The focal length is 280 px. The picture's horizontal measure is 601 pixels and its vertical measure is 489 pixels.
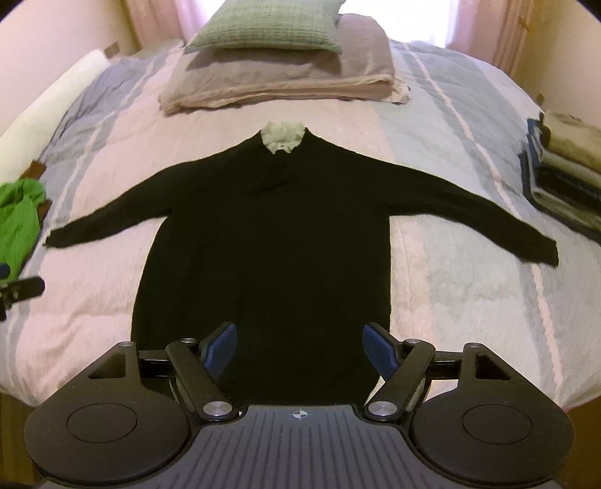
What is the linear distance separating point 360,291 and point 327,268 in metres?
0.062

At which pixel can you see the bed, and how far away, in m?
(452,177), 0.503 m

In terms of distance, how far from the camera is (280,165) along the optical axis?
53.9 cm

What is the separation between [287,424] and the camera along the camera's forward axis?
0.050m

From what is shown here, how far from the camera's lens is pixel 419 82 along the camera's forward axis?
27.63 inches

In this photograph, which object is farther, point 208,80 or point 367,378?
point 208,80

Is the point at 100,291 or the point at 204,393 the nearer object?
the point at 204,393

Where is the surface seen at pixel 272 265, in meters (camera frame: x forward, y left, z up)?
(0.431, 0.032, -0.013)

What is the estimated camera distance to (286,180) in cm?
51.8

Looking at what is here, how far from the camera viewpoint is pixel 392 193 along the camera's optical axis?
1.565 feet

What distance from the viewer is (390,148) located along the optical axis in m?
0.553

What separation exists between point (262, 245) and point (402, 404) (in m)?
0.405

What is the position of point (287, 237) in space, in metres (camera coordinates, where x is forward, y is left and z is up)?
(0.453, 0.008, 0.031)

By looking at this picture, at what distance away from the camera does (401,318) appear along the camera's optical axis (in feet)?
1.235

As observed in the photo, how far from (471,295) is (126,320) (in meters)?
0.574

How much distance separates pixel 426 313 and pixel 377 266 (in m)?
0.105

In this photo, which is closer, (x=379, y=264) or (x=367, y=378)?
(x=367, y=378)

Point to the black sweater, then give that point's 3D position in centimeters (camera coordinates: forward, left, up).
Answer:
[263, 241], at (45.4, 4.8, 2.5)

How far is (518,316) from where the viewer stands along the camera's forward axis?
351 mm
